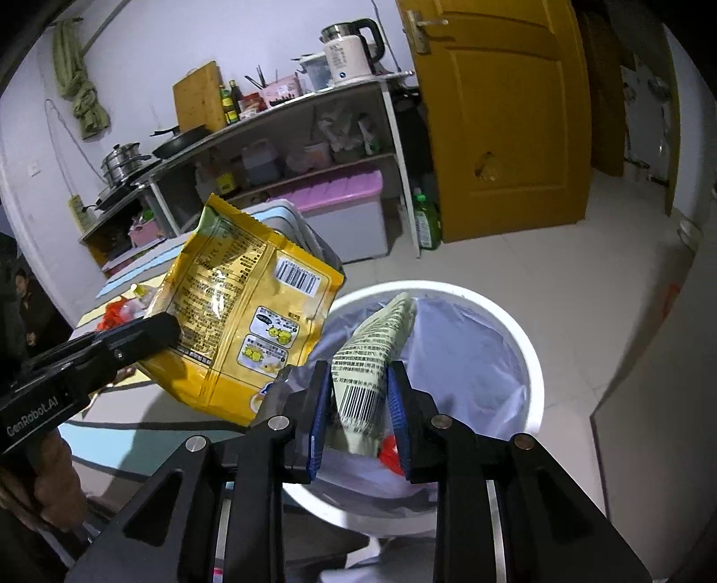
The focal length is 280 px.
camera to pixel 304,524 distance pls

0.166 m

camera to pixel 484,379 distance pls

0.265 m

camera to pixel 422,461 distance pls

0.065 m

